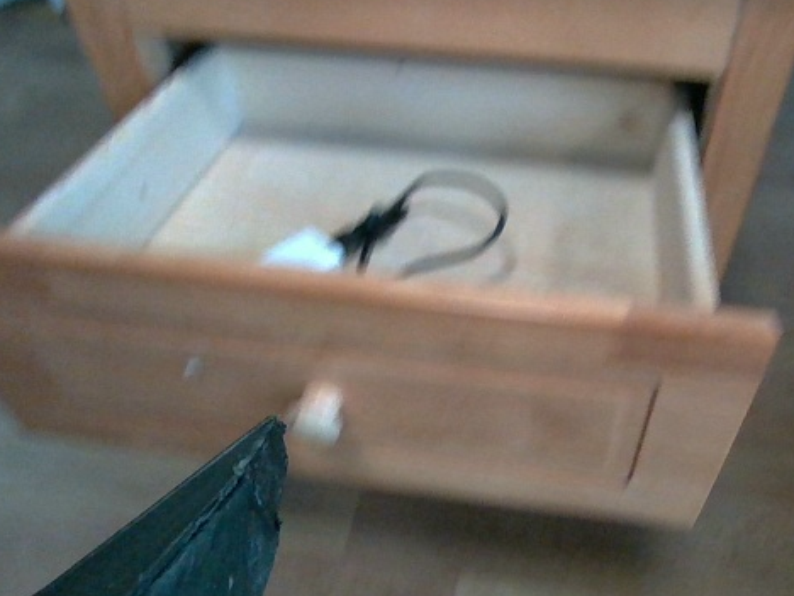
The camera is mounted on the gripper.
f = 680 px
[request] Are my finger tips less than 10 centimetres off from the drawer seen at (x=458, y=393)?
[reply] Nope
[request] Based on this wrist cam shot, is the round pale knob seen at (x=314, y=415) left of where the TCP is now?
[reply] Yep
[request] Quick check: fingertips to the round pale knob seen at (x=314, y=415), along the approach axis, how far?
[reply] Approximately 15.0 centimetres.
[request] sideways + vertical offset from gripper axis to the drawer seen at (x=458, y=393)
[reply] 2.3 centimetres left, 11.8 centimetres down.
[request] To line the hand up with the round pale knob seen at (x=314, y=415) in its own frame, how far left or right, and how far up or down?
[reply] 8.6 centimetres left, 12.8 centimetres down.
